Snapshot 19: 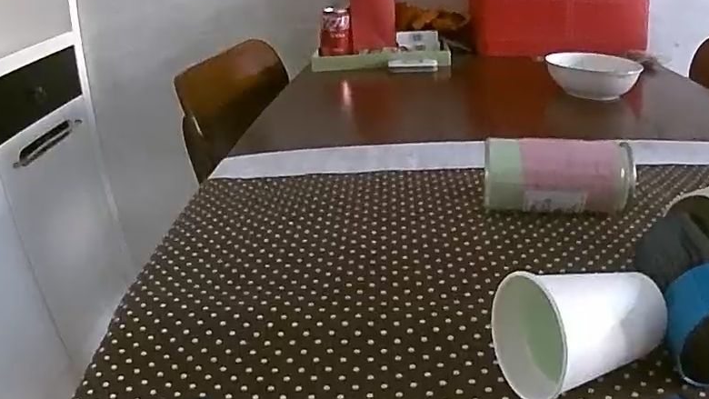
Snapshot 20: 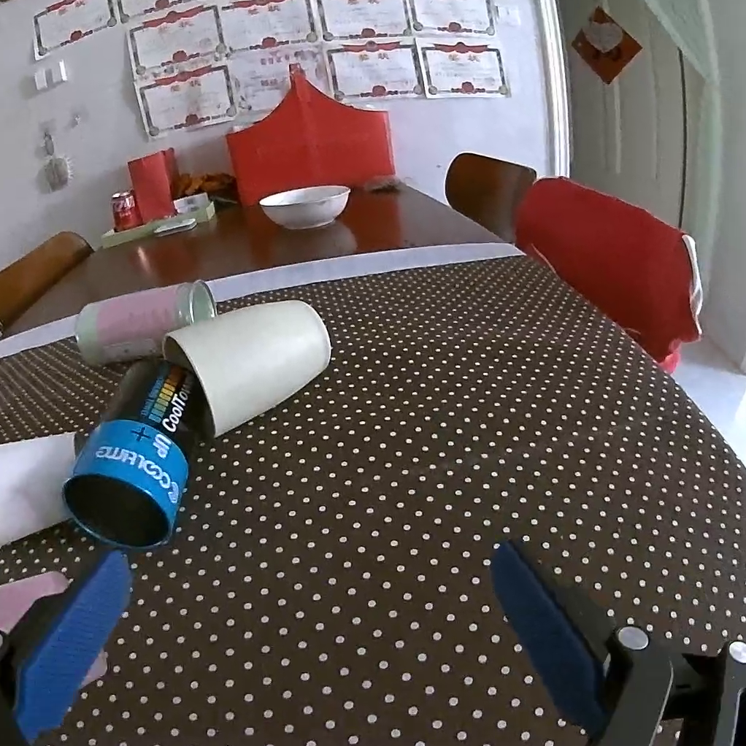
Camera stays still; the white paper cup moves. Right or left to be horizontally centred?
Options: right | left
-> right
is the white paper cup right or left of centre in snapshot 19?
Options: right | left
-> right
